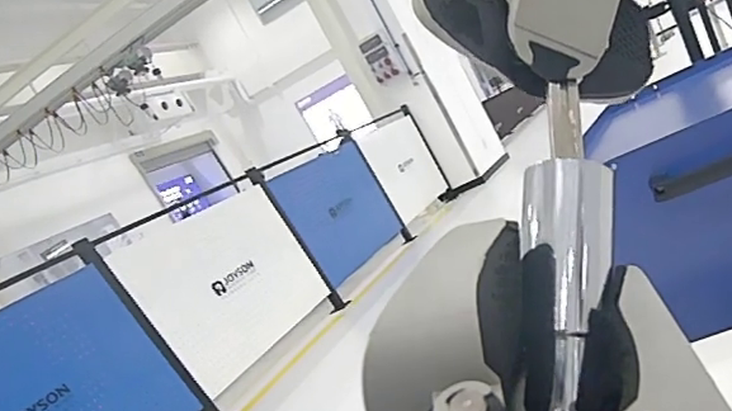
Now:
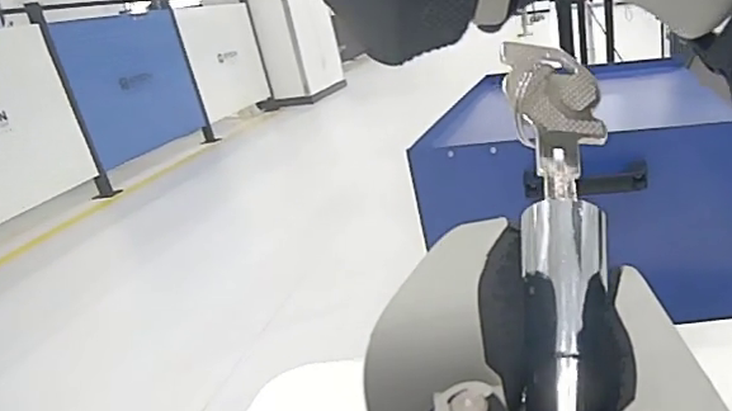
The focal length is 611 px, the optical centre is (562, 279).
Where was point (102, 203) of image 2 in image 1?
[338, 315]
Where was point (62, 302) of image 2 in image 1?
[323, 404]
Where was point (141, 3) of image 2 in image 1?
[332, 142]
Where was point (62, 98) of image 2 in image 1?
[291, 237]
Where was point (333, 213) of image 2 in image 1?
hidden
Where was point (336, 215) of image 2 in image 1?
hidden
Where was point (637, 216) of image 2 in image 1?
out of view
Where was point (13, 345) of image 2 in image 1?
out of view
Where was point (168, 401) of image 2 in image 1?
out of view
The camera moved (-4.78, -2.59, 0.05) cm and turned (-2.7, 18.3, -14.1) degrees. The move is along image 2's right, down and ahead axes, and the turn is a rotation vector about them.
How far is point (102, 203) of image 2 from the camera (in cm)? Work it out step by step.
Match in image 1: (338, 315)
Lens distortion: too large to triangulate
Estimated depth ≈ 362.7 cm
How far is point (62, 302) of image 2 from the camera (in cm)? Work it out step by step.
Match in image 1: (323, 404)
Lens distortion: too large to triangulate
Estimated depth ≈ 236.2 cm
